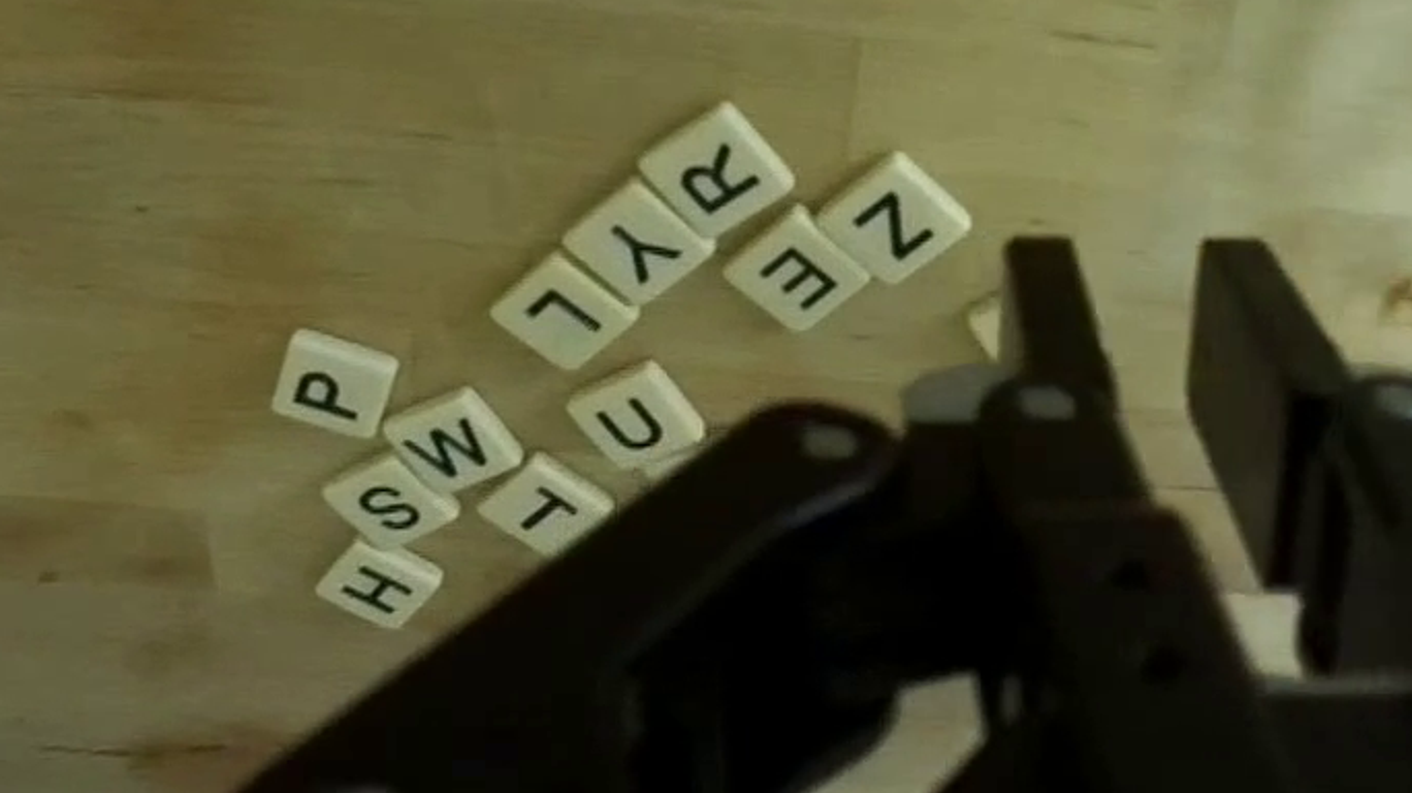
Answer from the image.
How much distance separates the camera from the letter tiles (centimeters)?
24.3

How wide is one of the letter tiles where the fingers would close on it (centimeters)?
2.0

